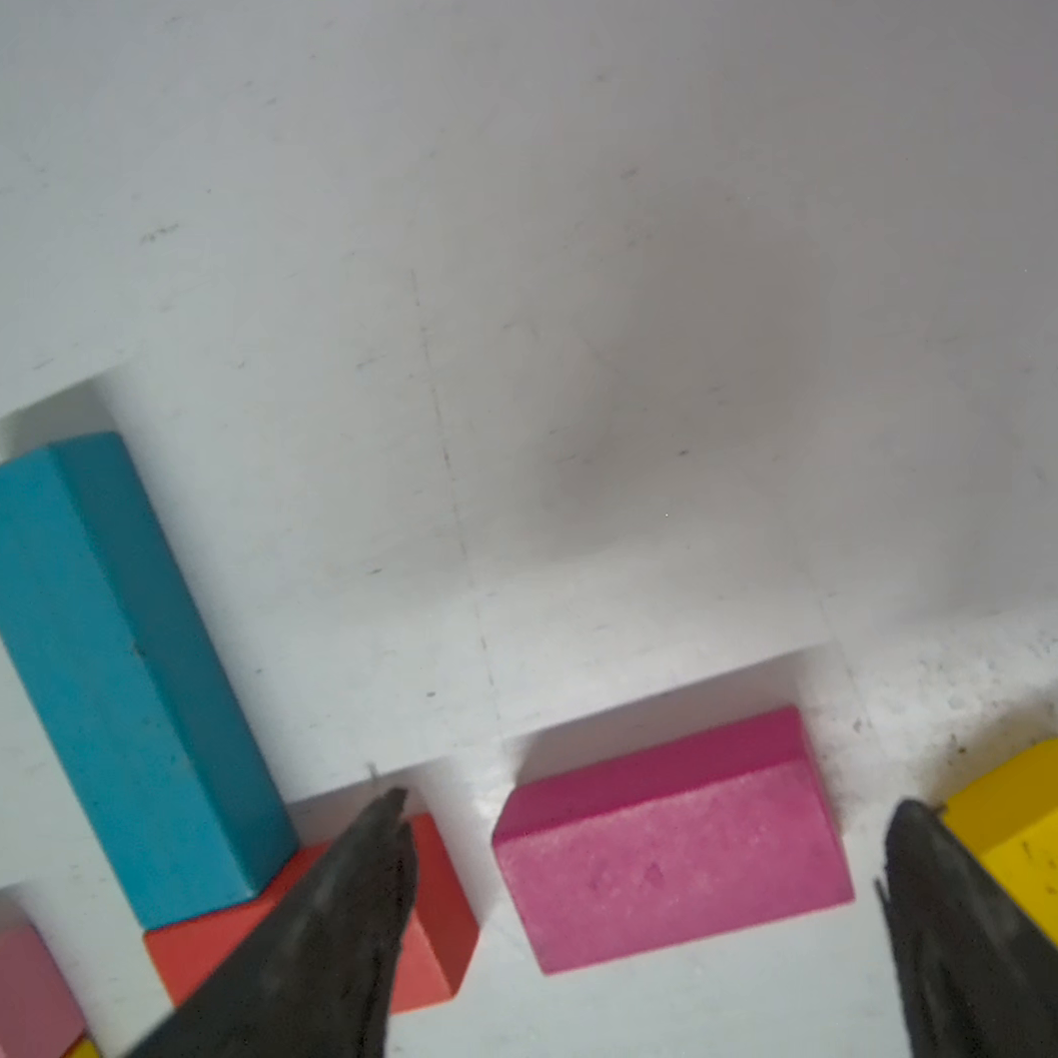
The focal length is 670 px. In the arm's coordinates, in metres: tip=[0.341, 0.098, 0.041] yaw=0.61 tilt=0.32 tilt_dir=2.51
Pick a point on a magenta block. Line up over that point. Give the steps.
Magenta block: at (672, 846)
Spot straight below the gripper: (646, 711)
Offset right in the image ≈ 0.005 m
Offset up in the image ≈ -0.015 m
Image right, in the arm's axes = (cos(yaw), sin(yaw)) = (cos(0.61), sin(0.61)) = (0.820, 0.573)
Image up, in the arm's axes = (-sin(yaw), cos(yaw)) = (-0.573, 0.820)
Move = offset right · image right + offset up · image up = 0.005 · (0.820, 0.573) + (-0.015) · (-0.573, 0.820) = (0.013, -0.009) m
New position = tip + move = (0.341, 0.098) + (0.013, -0.009) = (0.354, 0.089) m
Length of the move = √(0.013² + (-0.009)²) = 0.016 m
Lined up already (within 0.02 m)? 0.016 < 0.02, so yes
